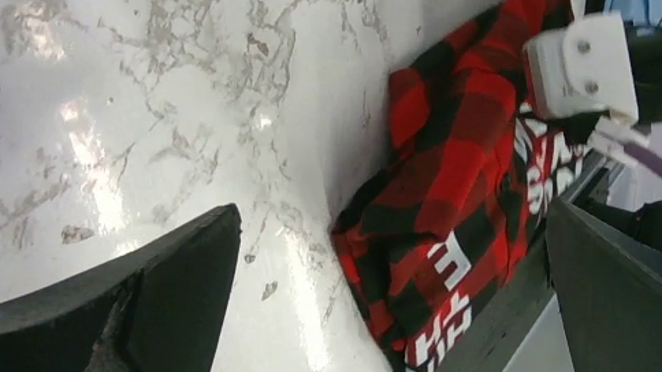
distance, fingertips to the flannel: 4.9 inches
